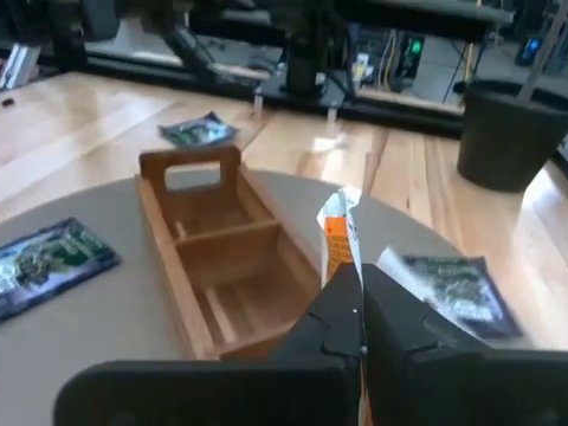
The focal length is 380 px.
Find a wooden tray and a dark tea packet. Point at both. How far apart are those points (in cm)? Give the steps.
Wooden tray: pixel (241, 276), depth ~ 24.2 cm
Dark tea packet: pixel (18, 273), depth ~ 23.0 cm
Offset in the image plane ~ 13.4 cm
Depth offset = 24.2 - 23.0 = 1.2 cm
Straight-line distance = sqrt(offset in the image plane**2 + depth offset**2) = sqrt(13.4**2 + 1.2**2) = 13.5 cm
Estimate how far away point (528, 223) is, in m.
0.37
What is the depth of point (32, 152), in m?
0.37
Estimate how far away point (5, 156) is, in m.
0.36
